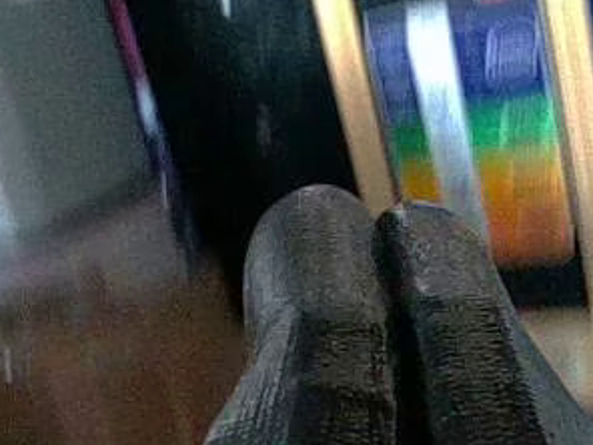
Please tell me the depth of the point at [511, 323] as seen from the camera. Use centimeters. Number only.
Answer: 7.2
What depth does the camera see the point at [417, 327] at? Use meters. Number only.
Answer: 0.069
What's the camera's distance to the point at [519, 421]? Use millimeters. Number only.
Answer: 62
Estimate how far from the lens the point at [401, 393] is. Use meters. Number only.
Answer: 0.068
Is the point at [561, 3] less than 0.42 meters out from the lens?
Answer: yep
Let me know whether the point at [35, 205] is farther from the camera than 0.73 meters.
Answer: nope
